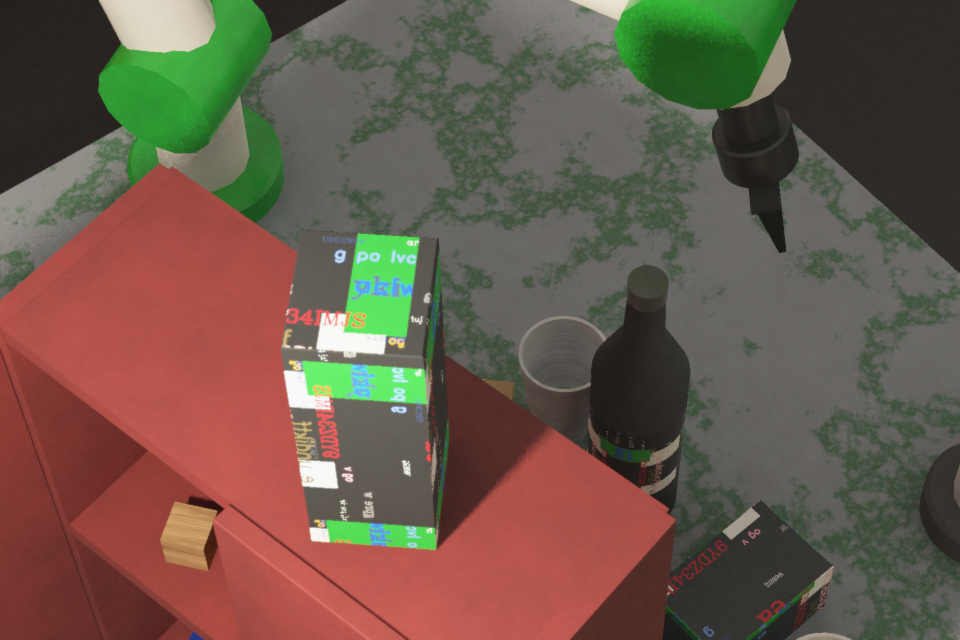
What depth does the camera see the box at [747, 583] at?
1.7 metres.
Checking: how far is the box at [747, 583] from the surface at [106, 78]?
0.7 metres.
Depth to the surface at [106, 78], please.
1.8 metres.
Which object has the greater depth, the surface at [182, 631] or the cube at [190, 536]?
The surface at [182, 631].
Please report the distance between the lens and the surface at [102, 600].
1.6 metres.
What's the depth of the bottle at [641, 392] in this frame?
1.6 metres.
